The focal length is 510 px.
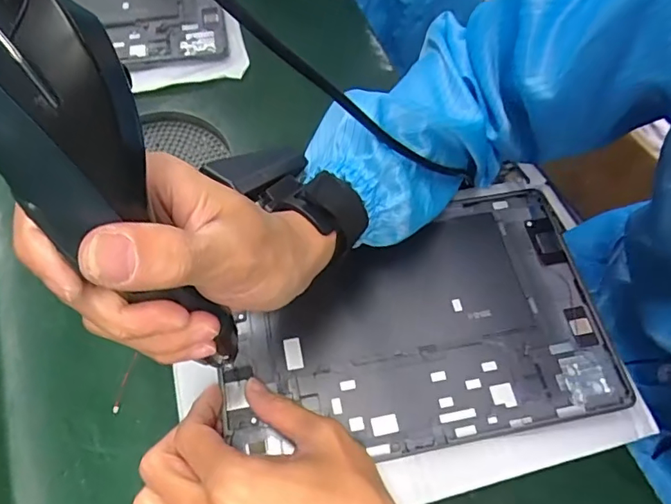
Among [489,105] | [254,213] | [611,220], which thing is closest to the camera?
[254,213]

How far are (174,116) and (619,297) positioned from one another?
398 millimetres

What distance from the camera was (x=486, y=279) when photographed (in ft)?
1.17

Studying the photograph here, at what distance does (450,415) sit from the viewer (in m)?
0.32

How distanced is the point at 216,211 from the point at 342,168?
0.10 m

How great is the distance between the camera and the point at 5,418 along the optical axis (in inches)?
11.95

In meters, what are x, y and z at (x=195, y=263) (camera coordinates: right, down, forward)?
(-0.048, 0.004, 0.173)

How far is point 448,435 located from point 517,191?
19.1 cm

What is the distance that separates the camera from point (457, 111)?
318 millimetres

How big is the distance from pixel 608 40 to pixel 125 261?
246 mm

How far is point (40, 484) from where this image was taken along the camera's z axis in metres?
0.29

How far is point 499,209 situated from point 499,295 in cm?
7.0

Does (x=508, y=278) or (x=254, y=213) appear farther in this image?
(x=508, y=278)

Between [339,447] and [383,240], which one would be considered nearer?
[339,447]

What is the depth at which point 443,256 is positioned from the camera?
364 millimetres

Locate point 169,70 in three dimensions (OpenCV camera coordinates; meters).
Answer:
(-0.143, -0.156, 0.436)

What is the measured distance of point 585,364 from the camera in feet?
1.09

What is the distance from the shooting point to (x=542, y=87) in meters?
0.29

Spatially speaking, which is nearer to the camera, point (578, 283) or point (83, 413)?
point (83, 413)

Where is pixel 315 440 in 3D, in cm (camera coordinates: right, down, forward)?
(-1.0, 9.9, 26.4)

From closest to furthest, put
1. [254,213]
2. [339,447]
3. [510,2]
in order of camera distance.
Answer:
[254,213], [339,447], [510,2]

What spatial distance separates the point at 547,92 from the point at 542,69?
0.046 feet

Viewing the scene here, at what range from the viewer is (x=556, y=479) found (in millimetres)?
300
